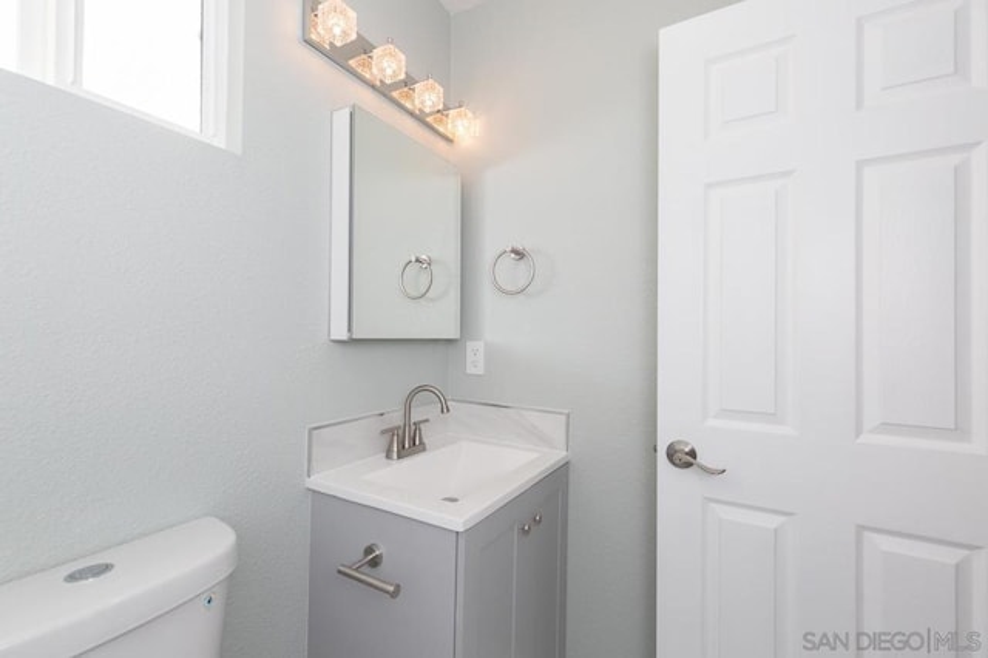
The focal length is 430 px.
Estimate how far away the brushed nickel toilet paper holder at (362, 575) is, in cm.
98.6
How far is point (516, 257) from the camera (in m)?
1.499
